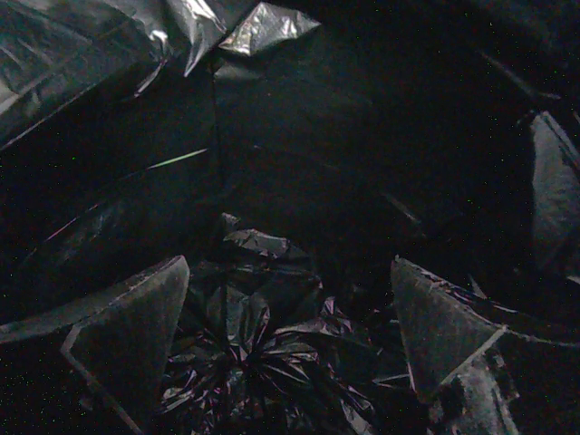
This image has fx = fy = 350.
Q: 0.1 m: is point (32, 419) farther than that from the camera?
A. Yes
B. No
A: B
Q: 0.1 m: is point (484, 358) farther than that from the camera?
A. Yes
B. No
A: B
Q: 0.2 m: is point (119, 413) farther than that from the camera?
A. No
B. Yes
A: A
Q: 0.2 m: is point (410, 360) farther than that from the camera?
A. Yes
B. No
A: B
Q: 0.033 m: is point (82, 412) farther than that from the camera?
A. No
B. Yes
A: B
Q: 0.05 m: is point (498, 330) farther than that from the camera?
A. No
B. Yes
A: B
